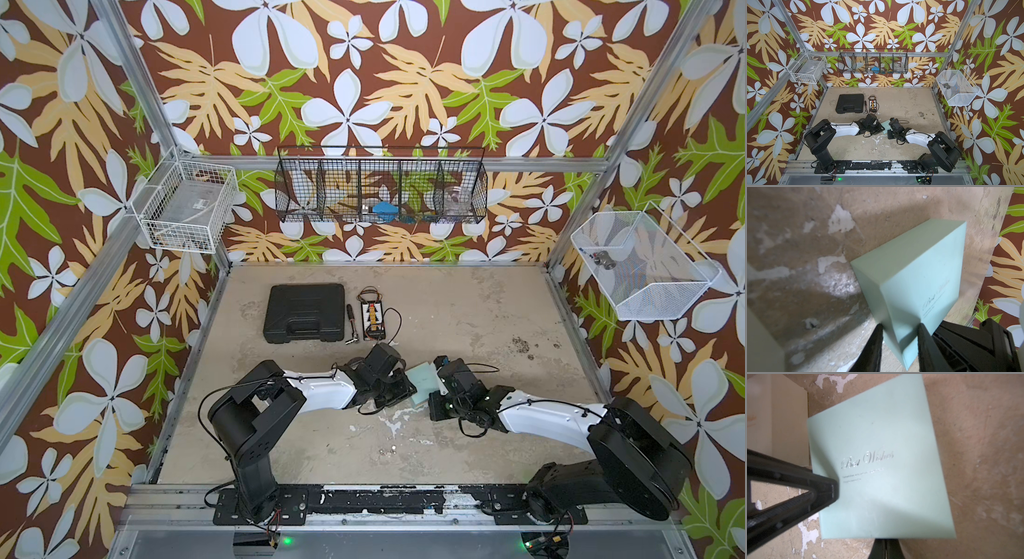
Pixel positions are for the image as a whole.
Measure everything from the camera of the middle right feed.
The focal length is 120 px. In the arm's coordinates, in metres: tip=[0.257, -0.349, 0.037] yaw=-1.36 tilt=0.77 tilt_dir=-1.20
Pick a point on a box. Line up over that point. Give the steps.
Box: at (916, 269)
Spot straight below the gripper: (901, 331)
Error right in the image: about 0.003 m
Error up in the image: about 0.053 m
Image right, in the arm's axes = (cos(yaw), sin(yaw)) = (cos(-1.36), sin(-1.36)) = (0.209, -0.978)
Image up, in the arm's axes = (-sin(yaw), cos(yaw)) = (0.978, 0.209)
Move = error right * image right + error up * image up = 0.003 * (0.209, -0.978) + 0.053 * (0.978, 0.209) = (0.052, 0.008) m
Target = tip + move = (0.257, -0.349) + (0.052, 0.008) = (0.309, -0.341) m
Distance to move = sqrt(0.052^2 + 0.008^2) = 0.053 m
Lined up before moving (within 0.02 m)? 0.053 >= 0.02, so no
